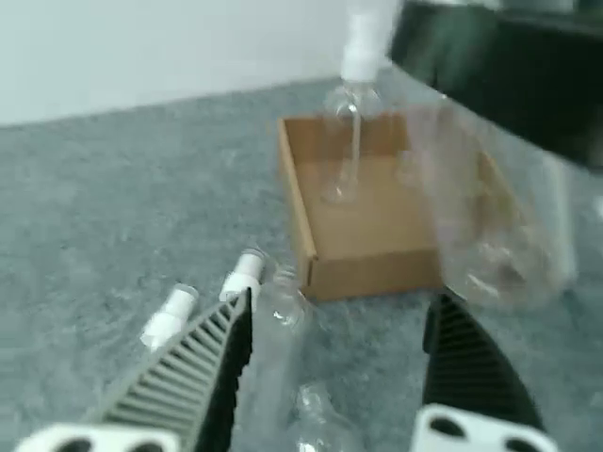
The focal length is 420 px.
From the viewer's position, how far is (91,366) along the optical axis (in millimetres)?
263

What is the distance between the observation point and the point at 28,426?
239 millimetres

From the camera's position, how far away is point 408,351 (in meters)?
0.27

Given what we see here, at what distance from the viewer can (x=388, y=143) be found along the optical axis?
398 mm

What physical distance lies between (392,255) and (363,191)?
122mm

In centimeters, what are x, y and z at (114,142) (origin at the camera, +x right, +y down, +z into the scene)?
(-18.0, -8.2, 41.4)

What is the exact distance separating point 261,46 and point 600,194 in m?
0.36

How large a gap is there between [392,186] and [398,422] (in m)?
0.20

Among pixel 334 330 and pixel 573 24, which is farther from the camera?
pixel 334 330

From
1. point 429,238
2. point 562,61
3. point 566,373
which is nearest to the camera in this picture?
point 562,61

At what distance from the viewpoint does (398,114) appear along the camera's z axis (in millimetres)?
377

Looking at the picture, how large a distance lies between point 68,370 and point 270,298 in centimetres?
13.2

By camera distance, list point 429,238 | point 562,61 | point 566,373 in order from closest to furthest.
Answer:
point 562,61 < point 566,373 < point 429,238

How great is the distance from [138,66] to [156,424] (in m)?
0.43

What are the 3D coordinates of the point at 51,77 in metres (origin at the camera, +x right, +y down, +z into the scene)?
(-0.240, -0.145, 0.412)

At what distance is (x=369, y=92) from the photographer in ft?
0.97

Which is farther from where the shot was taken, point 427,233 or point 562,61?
point 427,233

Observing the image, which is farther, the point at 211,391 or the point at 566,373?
the point at 566,373

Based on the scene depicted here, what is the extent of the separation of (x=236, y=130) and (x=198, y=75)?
0.273 ft

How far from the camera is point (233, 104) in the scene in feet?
1.53

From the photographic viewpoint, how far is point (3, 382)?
25.5 centimetres

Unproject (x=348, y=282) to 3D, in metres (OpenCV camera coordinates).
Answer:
(0.032, 0.036, 0.279)

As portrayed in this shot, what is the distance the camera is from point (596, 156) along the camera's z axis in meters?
0.07
